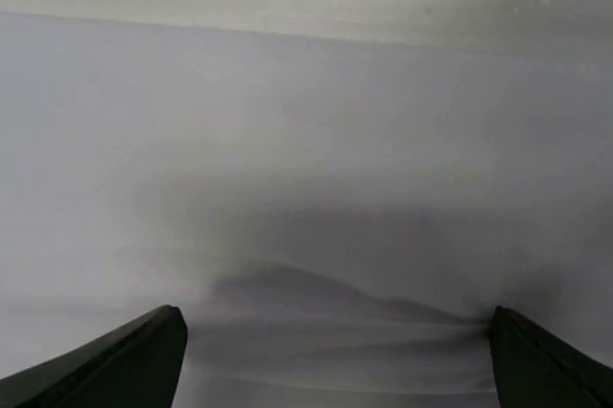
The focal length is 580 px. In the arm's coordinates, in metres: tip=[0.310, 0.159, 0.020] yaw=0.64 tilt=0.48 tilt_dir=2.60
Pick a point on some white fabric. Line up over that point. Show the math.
White fabric: at (336, 204)
Where the gripper would land: (344, 305)
Gap right in the picture ≈ -0.002 m
Gap up in the picture ≈ 0.030 m
Picture right, in the arm's axes = (cos(yaw), sin(yaw)) = (cos(0.64), sin(0.64)) = (0.802, 0.597)
Picture up, in the arm's axes = (-sin(yaw), cos(yaw)) = (-0.597, 0.802)
Move = gap right · picture right + gap up · picture up = -0.002 · (0.802, 0.597) + 0.030 · (-0.597, 0.802) = (-0.020, 0.023) m
Target = tip + move = (0.310, 0.159) + (-0.020, 0.023) = (0.290, 0.182) m
Distance to move = √((-0.020)² + 0.023²) = 0.030 m
Already lined up (within 0.02 m)? 0.030 ≥ 0.02, so no
